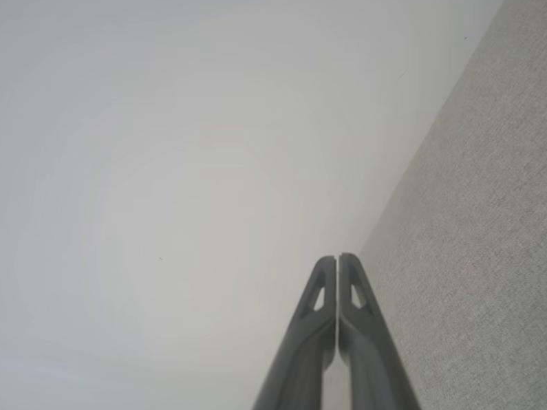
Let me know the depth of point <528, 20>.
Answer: 9.2in or so.
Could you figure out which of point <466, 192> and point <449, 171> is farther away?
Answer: Point <449, 171>, I'd say.
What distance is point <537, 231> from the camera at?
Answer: 6.6in or so.
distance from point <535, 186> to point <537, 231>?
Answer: Straight line: 1.1in.
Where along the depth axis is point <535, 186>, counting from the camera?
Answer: Roughly 7.0in from the viewpoint.
